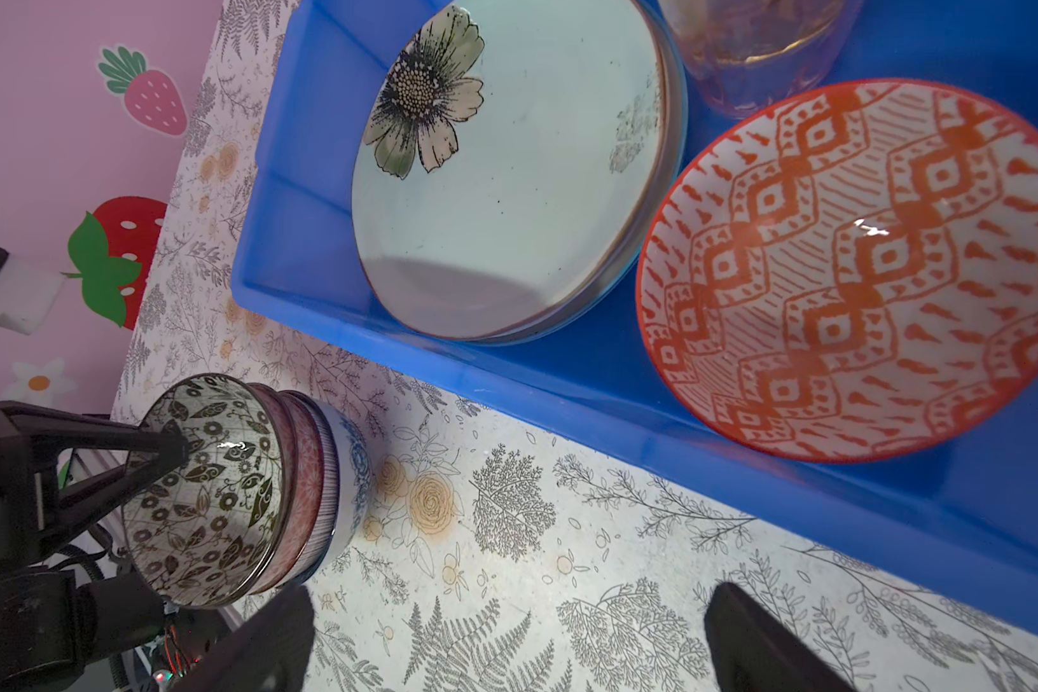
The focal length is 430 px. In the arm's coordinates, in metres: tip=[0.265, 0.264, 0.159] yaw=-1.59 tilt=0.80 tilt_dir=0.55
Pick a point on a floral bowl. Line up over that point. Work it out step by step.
Floral bowl: at (203, 499)
Going straight down, the gripper lands at: (643, 518)
Error right in the image ≈ -0.263 m
Error up in the image ≈ 0.004 m
Image right, in the arm's axes = (cos(yaw), sin(yaw)) = (cos(-1.59), sin(-1.59)) = (-0.019, -1.000)
Image up, in the arm's axes = (-sin(yaw), cos(yaw)) = (1.000, -0.019)
Move = error right × image right + error up × image up = -0.263 × (-0.019, -1.000) + 0.004 × (1.000, -0.019) = (0.009, 0.263) m
New position = tip + move = (0.265, 0.264) + (0.009, 0.263) = (0.274, 0.527) m
Length of the move = √(0.009² + 0.263²) = 0.263 m
Lined up already (within 0.02 m)? 0.263 ≥ 0.02, so no
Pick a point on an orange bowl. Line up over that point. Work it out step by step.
Orange bowl: at (865, 273)
Going straight down, the gripper lands at: (643, 518)
Error right in the image ≈ 0.097 m
Error up in the image ≈ 0.096 m
Image right, in the arm's axes = (cos(yaw), sin(yaw)) = (cos(-1.59), sin(-1.59)) = (-0.019, -1.000)
Image up, in the arm's axes = (-sin(yaw), cos(yaw)) = (1.000, -0.019)
Move = error right × image right + error up × image up = 0.097 × (-0.019, -1.000) + 0.096 × (1.000, -0.019) = (0.094, -0.099) m
New position = tip + move = (0.265, 0.264) + (0.094, -0.099) = (0.359, 0.165) m
Length of the move = √(0.094² + (-0.099)²) = 0.137 m
Lined up already (within 0.02 m)? 0.137 ≥ 0.02, so no
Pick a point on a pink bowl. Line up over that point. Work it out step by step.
Pink bowl: at (302, 470)
Going straight down, the gripper lands at: (643, 518)
Error right in the image ≈ -0.165 m
Error up in the image ≈ 0.023 m
Image right, in the arm's axes = (cos(yaw), sin(yaw)) = (cos(-1.59), sin(-1.59)) = (-0.019, -1.000)
Image up, in the arm's axes = (-sin(yaw), cos(yaw)) = (1.000, -0.019)
Move = error right × image right + error up × image up = -0.165 × (-0.019, -1.000) + 0.023 × (1.000, -0.019) = (0.026, 0.165) m
New position = tip + move = (0.265, 0.264) + (0.026, 0.165) = (0.291, 0.429) m
Length of the move = √(0.026² + 0.165²) = 0.167 m
Lined up already (within 0.02 m)? 0.167 ≥ 0.02, so no
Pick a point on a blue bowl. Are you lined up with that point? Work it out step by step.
Blue bowl: at (350, 467)
Going straight down, the gripper lands at: (643, 518)
Error right in the image ≈ -0.163 m
Error up in the image ≈ 0.023 m
Image right, in the arm's axes = (cos(yaw), sin(yaw)) = (cos(-1.59), sin(-1.59)) = (-0.019, -1.000)
Image up, in the arm's axes = (-sin(yaw), cos(yaw)) = (1.000, -0.019)
Move = error right × image right + error up × image up = -0.163 × (-0.019, -1.000) + 0.023 × (1.000, -0.019) = (0.026, 0.163) m
New position = tip + move = (0.265, 0.264) + (0.026, 0.163) = (0.291, 0.427) m
Length of the move = √(0.026² + 0.163²) = 0.165 m
Lined up (within 0.02 m)? 0.165 ≥ 0.02, so no
